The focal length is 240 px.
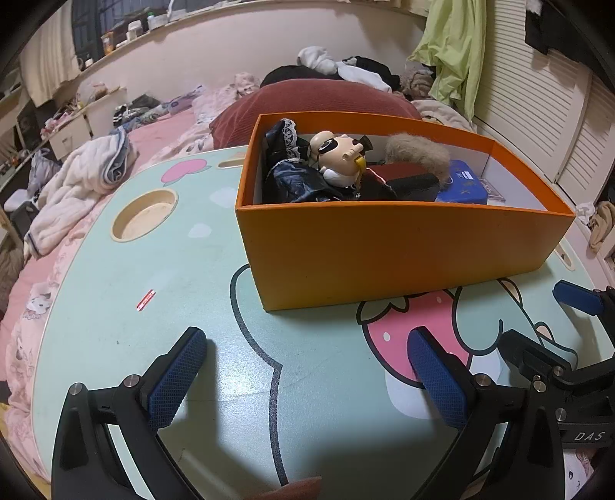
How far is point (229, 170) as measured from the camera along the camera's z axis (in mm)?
226

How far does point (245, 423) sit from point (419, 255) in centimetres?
11.1

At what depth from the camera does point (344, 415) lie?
88 millimetres

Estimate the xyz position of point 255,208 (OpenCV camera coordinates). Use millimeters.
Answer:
(-17, -17, 75)

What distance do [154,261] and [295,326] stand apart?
0.375 ft

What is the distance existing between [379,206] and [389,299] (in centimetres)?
6.7

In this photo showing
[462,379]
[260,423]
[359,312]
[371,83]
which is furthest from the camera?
[371,83]

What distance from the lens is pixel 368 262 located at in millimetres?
101

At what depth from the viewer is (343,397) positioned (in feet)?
0.308

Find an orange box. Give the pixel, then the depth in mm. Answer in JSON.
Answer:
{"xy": [384, 254], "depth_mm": 97}

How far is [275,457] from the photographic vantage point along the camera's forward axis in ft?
0.248

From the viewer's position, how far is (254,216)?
0.253 feet

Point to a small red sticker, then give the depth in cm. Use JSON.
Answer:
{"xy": [146, 300], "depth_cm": 12.6}

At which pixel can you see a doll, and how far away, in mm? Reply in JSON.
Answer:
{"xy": [338, 161], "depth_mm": 146}

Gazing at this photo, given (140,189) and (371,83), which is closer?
(140,189)

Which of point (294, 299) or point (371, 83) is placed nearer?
point (294, 299)

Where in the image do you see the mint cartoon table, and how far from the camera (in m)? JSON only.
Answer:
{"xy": [154, 269], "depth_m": 0.143}

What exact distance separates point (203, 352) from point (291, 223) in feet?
0.254

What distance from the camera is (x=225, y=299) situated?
12.8 centimetres

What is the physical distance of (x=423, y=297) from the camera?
0.127 metres

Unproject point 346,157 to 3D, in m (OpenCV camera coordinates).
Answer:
(0.026, -0.069, 0.145)
